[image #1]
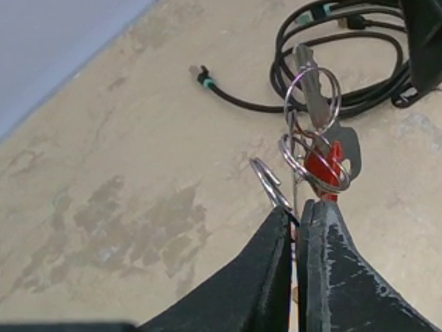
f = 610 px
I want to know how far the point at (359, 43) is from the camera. 613 millimeters from the camera.
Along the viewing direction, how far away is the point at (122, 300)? It's roughly 517 millimeters from the lens.
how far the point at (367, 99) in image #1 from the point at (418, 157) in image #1 Approximately 84 millimeters.
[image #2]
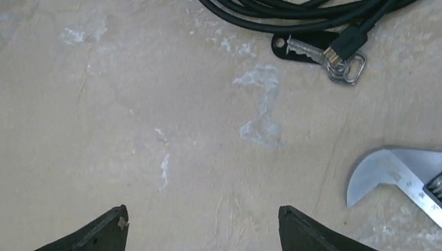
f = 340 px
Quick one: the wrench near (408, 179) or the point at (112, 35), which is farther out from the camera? The farther one is the point at (112, 35).
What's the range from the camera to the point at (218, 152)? The depth is 256 millimeters.
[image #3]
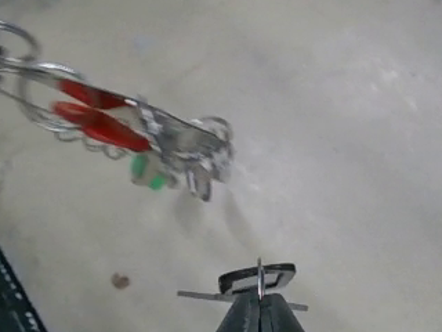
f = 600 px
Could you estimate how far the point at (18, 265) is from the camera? Roughly 457 millimeters from the viewpoint.
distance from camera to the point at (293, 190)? Estimated at 414 millimeters.
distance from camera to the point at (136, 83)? 482 millimeters from the camera.
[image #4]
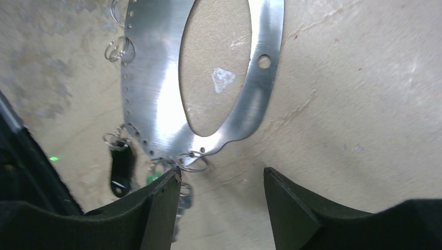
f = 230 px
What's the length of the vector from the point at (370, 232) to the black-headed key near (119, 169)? About 185 millimeters.
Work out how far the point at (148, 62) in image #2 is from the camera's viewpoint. The depth is 265 millimeters.
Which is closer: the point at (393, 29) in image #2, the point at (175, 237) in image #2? The point at (393, 29) in image #2, by the look of it.
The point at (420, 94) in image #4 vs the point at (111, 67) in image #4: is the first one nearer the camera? Yes
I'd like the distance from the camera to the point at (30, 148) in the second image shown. The depth is 295 millimeters.
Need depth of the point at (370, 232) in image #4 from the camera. 45 millimeters, roughly.
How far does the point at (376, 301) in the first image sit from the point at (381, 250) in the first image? Around 381 millimeters.
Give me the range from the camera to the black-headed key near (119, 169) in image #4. About 189 millimeters from the camera.
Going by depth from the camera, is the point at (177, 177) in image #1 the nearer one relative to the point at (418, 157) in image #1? No
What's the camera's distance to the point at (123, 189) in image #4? Approximately 191 millimeters.
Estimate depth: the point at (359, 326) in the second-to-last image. Close to 371 millimeters.
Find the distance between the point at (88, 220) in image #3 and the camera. Roughly 453 millimeters from the viewpoint.
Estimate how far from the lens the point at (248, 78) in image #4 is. Looks like 153 millimeters.
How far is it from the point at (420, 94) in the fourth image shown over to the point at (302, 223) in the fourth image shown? Best guess: 109 millimeters.
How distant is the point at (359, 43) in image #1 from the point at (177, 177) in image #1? Straight line: 229 millimeters.
